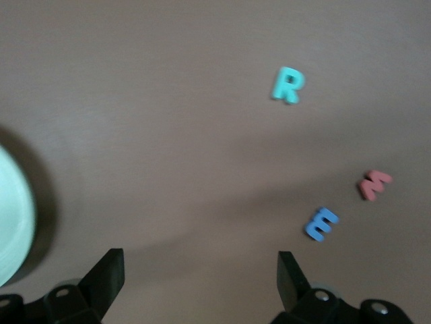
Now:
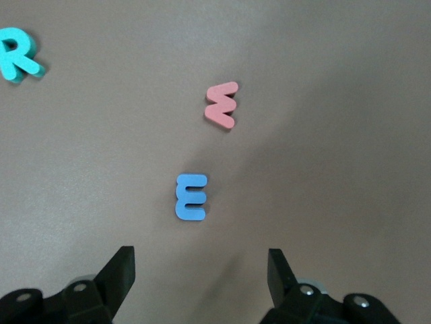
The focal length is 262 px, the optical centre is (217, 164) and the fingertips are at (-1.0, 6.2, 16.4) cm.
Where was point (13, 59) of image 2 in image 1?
[285, 88]
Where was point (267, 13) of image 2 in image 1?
out of view
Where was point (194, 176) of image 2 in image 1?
[332, 214]
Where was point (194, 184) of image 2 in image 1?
[328, 218]
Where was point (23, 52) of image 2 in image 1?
[293, 87]
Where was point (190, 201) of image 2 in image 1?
[319, 227]
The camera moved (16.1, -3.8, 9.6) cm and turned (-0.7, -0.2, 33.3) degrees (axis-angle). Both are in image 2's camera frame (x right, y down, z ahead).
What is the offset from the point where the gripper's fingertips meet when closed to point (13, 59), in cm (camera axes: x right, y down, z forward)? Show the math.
Match in image 1: (285, 88)
Lens distortion: small
Without the rotation = (285, 88) rotated by (0.7, 0.2, -33.3) degrees = (232, 59)
Shift in x = 232 − 13 = 219 px
Pixels from centre = 232 − 217 = 15 px
Depth = (focal length × move right − pixels from centre × move ahead) / shift = (262 × 16.1 − 15 × 9.6) / 219 = (4218.2 − 144) / 219 = 4074.2 / 219 = 18.6 cm
Right of the camera ≈ -14.7 cm
Down from the camera ≈ -7.5 cm
From the fingertips = (right, down, depth) − fingertips = (-14.7, -7.5, 18.6) − (-1.0, 6.2, 16.4) = (-13.7, -13.7, 2.2) cm
Would closing now pinch that exact spot? no
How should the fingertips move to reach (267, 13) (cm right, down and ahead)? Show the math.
Match in image 1: out of view, so can't triangulate
Depth ≈ 20.9 cm
Right of the camera ≈ 4.0 cm
Down from the camera ≈ -12.2 cm
From the fingertips = (right, down, depth) − fingertips = (4.0, -12.2, 20.9) − (-1.0, 6.2, 16.4) = (5.0, -18.4, 4.5) cm
Would closing now pinch that exact spot? no
